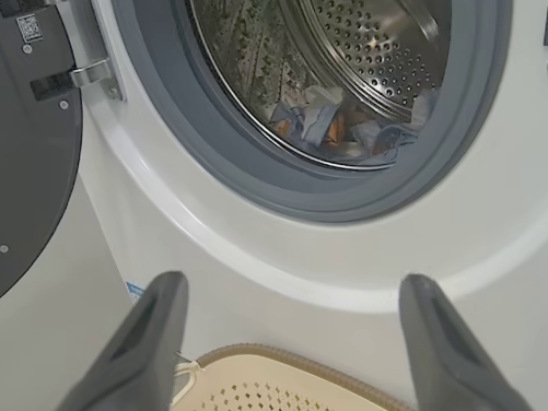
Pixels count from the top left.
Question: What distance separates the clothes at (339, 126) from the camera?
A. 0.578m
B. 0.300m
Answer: A

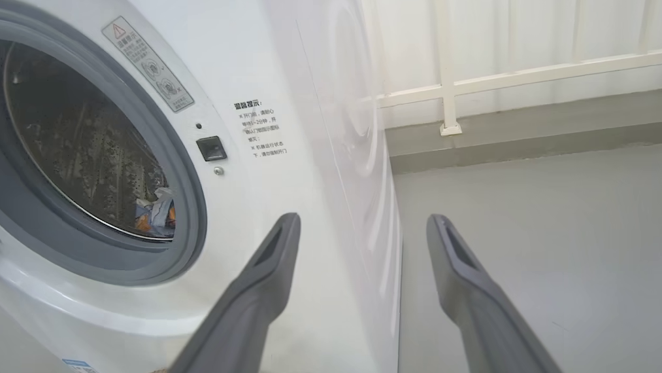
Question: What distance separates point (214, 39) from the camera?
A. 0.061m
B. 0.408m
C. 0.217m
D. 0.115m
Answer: C

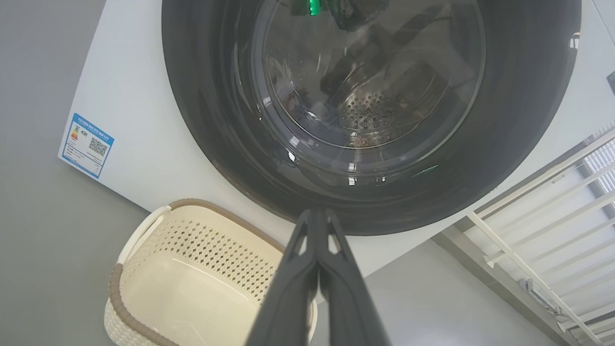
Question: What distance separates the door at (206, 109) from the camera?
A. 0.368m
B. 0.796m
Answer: A

